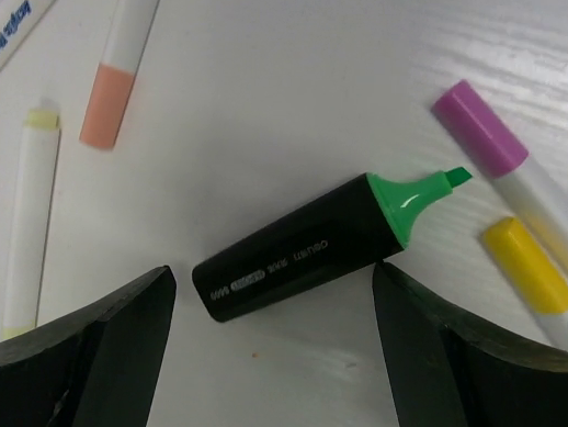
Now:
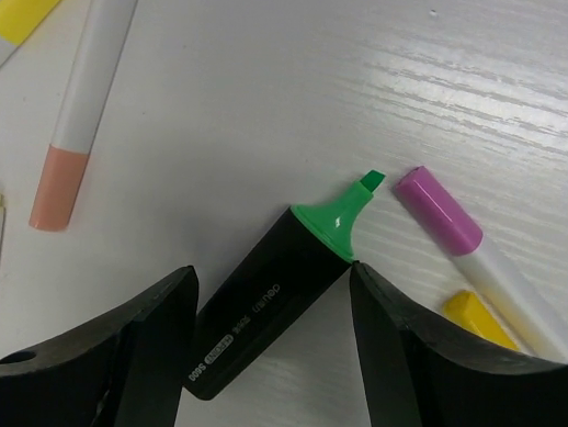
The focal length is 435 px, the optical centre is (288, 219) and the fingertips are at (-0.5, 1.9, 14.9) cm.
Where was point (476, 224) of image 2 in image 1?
[520, 141]
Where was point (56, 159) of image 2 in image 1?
[105, 77]
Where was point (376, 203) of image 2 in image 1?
[413, 123]
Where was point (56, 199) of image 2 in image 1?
[104, 117]
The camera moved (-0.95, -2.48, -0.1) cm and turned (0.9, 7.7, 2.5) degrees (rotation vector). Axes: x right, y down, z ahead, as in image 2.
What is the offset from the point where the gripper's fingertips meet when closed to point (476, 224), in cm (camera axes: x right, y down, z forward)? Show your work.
Same point in image 1: (520, 141)
Lens distortion: small
Without the rotation = (520, 141) rotated by (-0.9, -7.7, -2.5) degrees = (446, 144)
Disparity in y = 144 - 224 = -80 px
Pixels from centre = 144 - 219 = -75 px
Depth = (focal length × move down - pixels from centre × move ahead) / disparity = (435 × (-2.48) - (-75) × (-0.1)) / (-80) = (-1078.8 - 7.5) / (-80) = -1086.3 / (-80) = 13.6 cm
Right of the camera = (x - centre x) × depth / focal length = (476 - 288) × 13.6 / 435 = 5.9 cm
Down from the camera = (y - centre y) × depth / focal length = (224 - 219) × 13.6 / 435 = 0.2 cm
From the fingertips = (right, down, depth) - fingertips = (5.9, 0.2, 13.6) - (-0.5, 1.9, 14.9) = (6.4, -1.7, -1.3) cm
Between the fingers? no
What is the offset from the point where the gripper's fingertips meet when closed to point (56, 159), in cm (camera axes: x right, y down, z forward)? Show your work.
Same point in image 1: (105, 77)
Lens distortion: small
Without the rotation = (105, 77) rotated by (-0.9, -7.7, -2.5) degrees = (26, 85)
Disparity in y = 85 - 159 = -74 px
Pixels from centre = 85 - 219 = -134 px
Depth = (focal length × move down - pixels from centre × move ahead) / disparity = (435 × (-2.48) - (-134) × (-0.1)) / (-74) = (-1078.8 - 13.4) / (-74) = -1092.2 / (-74) = 14.8 cm
Right of the camera = (x - centre x) × depth / focal length = (56 - 288) × 14.8 / 435 = -7.9 cm
Down from the camera = (y - centre y) × depth / focal length = (159 - 219) × 14.8 / 435 = -2.0 cm
From the fingertips = (right, down, depth) - fingertips = (-7.9, -2.0, 14.8) - (-0.5, 1.9, 14.9) = (-7.4, -3.9, -0.1) cm
Between the fingers? no
